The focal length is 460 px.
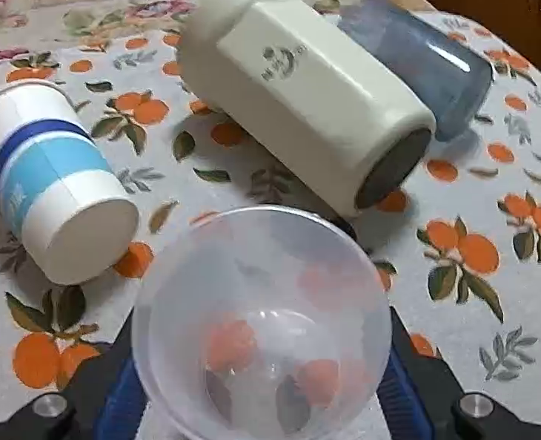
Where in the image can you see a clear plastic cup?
[261,330]

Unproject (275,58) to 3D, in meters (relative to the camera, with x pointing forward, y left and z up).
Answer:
(0.212, -0.002, 0.078)

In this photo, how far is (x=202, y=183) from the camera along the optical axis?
0.250 metres

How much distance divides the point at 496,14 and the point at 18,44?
1.541m

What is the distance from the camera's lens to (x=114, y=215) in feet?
0.608

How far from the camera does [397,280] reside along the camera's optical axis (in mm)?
215

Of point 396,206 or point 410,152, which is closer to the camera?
point 410,152

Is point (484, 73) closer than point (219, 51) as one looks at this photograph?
No

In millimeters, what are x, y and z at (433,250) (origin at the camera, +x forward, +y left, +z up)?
(228, -86, -16)

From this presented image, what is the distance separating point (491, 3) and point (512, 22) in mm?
121

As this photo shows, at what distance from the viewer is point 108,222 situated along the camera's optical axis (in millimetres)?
186

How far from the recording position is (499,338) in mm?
194

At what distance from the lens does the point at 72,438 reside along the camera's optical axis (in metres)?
0.071

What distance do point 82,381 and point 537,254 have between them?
0.241 meters

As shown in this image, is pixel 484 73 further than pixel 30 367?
Yes

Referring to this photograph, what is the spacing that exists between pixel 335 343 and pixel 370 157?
0.363ft

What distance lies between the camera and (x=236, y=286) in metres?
0.105

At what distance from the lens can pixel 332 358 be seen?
97 millimetres
